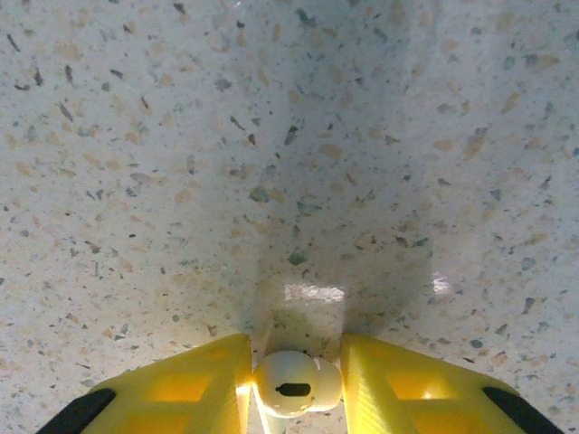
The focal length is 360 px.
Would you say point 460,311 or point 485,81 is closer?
point 485,81

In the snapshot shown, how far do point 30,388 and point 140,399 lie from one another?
0.074 meters

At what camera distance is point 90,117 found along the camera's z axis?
0.070 metres

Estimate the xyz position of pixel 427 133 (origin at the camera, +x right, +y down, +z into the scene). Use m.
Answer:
(0.026, -0.017, 0.067)

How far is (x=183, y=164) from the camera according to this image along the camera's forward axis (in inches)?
2.88

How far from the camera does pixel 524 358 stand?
89mm

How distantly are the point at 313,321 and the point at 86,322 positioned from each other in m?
0.061

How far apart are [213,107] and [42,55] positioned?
3.3cm

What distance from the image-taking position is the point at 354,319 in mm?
87

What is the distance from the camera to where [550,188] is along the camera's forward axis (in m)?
0.070

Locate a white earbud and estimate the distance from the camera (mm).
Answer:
(294, 384), 83 mm

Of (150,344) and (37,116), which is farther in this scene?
(150,344)

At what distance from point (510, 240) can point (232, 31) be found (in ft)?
0.229

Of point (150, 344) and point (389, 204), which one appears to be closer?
point (389, 204)

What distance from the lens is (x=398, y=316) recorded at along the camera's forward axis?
3.39 inches

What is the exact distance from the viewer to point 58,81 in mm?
68

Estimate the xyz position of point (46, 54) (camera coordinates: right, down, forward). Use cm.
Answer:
(-4.6, -3.1, 6.6)

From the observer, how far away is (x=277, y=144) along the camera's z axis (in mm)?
70
